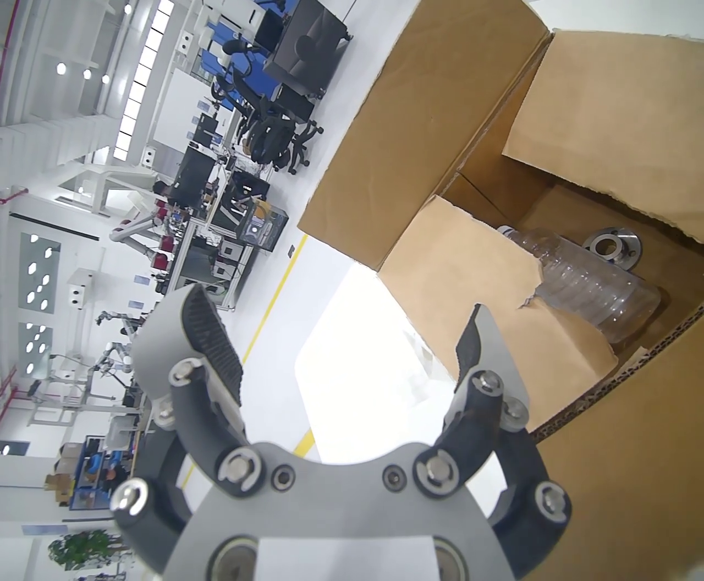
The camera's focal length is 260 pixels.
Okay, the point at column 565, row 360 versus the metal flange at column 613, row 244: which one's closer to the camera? The point at column 565, row 360.
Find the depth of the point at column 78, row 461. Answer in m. 3.954 m.
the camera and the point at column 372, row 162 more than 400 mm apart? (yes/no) No.
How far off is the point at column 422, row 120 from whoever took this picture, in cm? 26.2 cm.
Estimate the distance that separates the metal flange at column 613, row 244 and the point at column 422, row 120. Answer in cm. 25.1 cm.
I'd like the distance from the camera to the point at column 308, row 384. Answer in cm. 70.8 cm.
